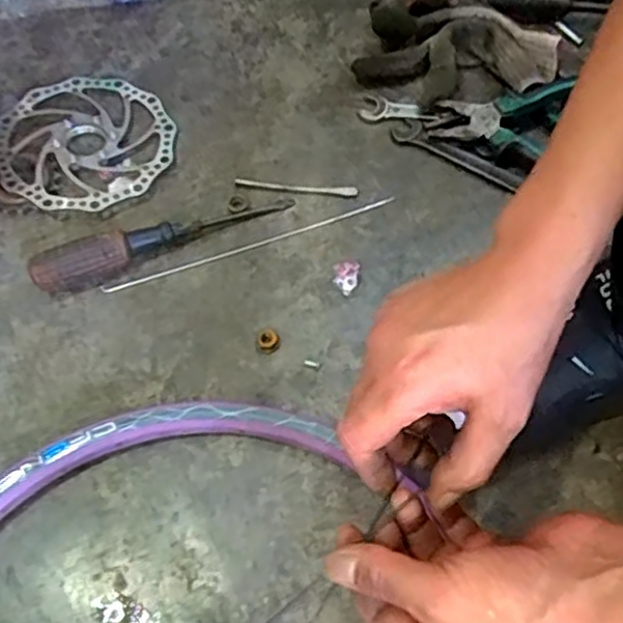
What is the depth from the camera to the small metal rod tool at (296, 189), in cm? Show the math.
Edge pixels: (234, 185), (359, 193)
Real size across the line of sight ≈ 10.7 cm
Size in pixels = sqrt((359 - 234)^2 + (193 - 185)^2) = 125 px
Focal length ≈ 690 px
Distance = focal length * real size / size in pixels = 690 * 10.7 / 125 = 59.1 cm
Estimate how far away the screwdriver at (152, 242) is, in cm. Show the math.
Edge pixels: (36, 286), (290, 201)
Real size across the line of sight ≈ 21.8 cm
Size in pixels = sqrt((290 - 36)^2 + (286 - 201)^2) = 268 px
Distance = focal length * real size / size in pixels = 690 * 21.8 / 268 = 56.1 cm
